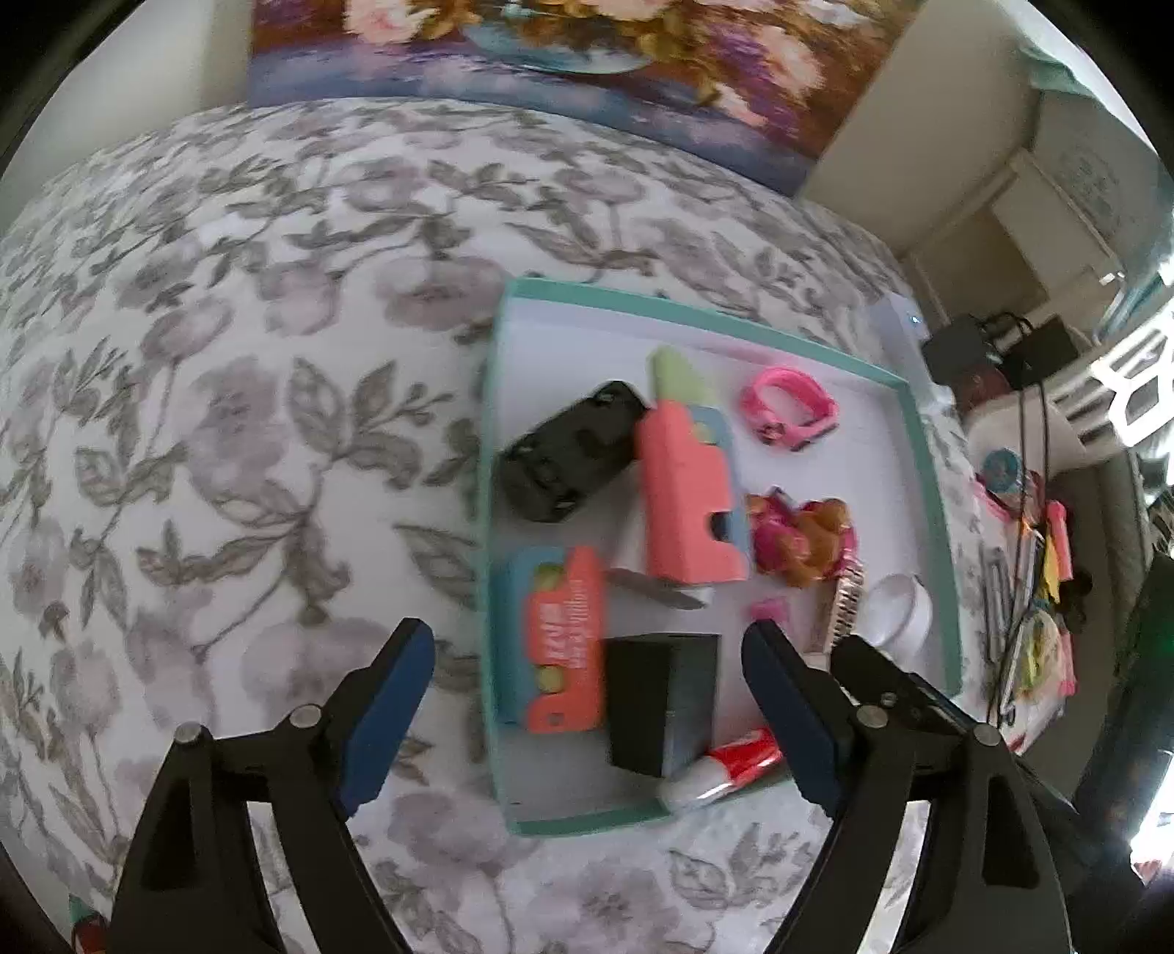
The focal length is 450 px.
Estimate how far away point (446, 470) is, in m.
0.186
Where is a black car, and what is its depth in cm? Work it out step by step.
Location: (569, 452)
Endpoints: (542, 421), (601, 490)
Size in pixels = √((601 - 542)² + (490 - 421)²) = 91 px
Actual size ≈ 3.6 cm
Depth = focal length · actual size / size in pixels = 450 · 3.6 / 91 = 17.8 cm
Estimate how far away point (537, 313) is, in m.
0.209
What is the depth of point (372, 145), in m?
0.231
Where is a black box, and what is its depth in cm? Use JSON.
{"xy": [661, 705], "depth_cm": 14.1}
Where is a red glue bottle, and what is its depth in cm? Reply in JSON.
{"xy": [723, 771], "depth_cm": 14.6}
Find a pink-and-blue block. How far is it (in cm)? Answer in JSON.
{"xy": [690, 500], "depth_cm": 15.6}
